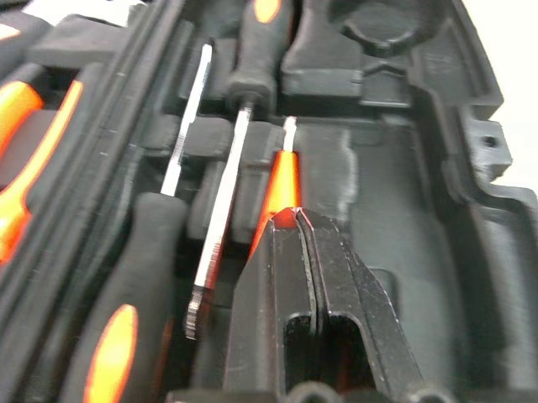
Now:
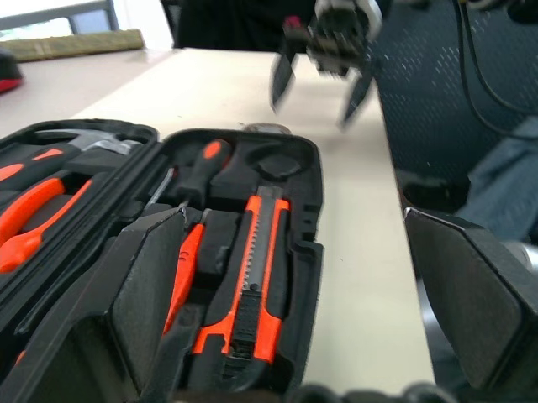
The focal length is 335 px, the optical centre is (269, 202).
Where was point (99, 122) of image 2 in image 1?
out of view
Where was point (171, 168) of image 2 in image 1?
[207, 45]
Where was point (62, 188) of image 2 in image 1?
[37, 100]
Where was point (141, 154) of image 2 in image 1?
[150, 22]
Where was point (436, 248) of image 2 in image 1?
on the gripper
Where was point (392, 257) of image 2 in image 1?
out of view
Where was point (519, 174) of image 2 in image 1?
out of view
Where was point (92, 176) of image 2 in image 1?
[80, 72]
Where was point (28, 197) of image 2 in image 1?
out of view
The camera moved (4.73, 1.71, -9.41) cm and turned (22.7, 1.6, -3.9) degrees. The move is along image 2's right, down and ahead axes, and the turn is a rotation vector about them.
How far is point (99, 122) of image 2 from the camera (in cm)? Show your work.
In image 1: out of view, so can't triangulate
Depth by eye ≈ 32.3 cm
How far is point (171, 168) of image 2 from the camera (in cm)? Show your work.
In image 1: (207, 45)
Lens distortion: small
Corrected for the turn = (207, 45) rotated by (-22.7, -1.6, 3.9) degrees = (209, 184)
Parallax in x = 209 - 171 = 38 px
Pixels from centre = 209 - 269 = -60 px
Depth = (focal length * move right - pixels from centre * move ahead) / parallax = (335 * 4.73 - (-60) * (-9.41)) / 38 = (1584.55 - 564.6) / 38 = 1019.95 / 38 = 26.8 cm
